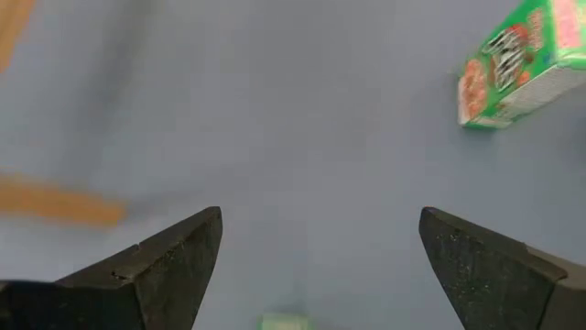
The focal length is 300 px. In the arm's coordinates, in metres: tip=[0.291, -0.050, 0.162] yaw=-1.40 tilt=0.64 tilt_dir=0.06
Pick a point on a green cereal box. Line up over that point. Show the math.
Green cereal box: pixel (526, 67)
Spot straight below the gripper: (292, 241)
Error right in the image ≈ 0.174 m
Error up in the image ≈ 0.126 m
Image right, in the arm's axes = (cos(yaw), sin(yaw)) = (cos(-1.40), sin(-1.40)) = (0.170, -0.985)
Image up, in the arm's axes = (-sin(yaw), cos(yaw)) = (0.985, 0.170)
Move = error right × image right + error up × image up = 0.174 × (0.170, -0.985) + 0.126 × (0.985, 0.170) = (0.154, -0.150) m
New position = tip + move = (0.291, -0.050) + (0.154, -0.150) = (0.445, -0.200) m
Length of the move = √(0.154² + (-0.150)²) = 0.215 m
Lined up before the move (within 0.02 m)? 0.215 ≥ 0.02, so no
